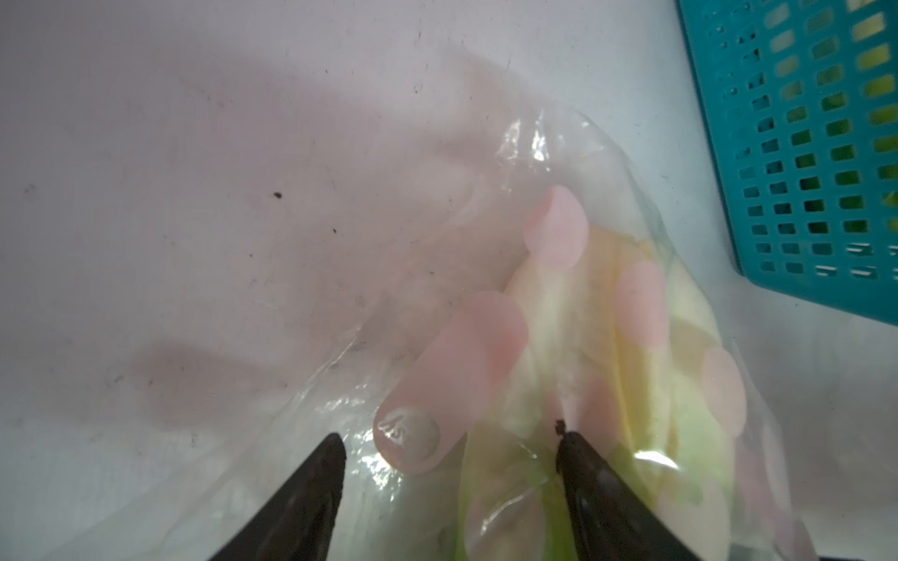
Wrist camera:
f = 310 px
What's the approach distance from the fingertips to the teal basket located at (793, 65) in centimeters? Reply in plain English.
Projected onto the approach axis, the distance from the fingertips to the teal basket located at (793, 65) comes to 10.8 cm.
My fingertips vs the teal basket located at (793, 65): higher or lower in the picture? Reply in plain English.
The fingertips are lower in the picture.
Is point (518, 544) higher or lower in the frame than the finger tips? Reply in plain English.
Point (518, 544) is lower in the frame.
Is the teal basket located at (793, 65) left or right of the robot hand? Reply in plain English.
In the photo, the teal basket located at (793, 65) is found to the right of the gripper.
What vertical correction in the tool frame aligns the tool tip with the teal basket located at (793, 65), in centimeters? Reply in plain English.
In the gripper's own frame, the vertical correction needed to align with the teal basket located at (793, 65) is 10.4 cm up.
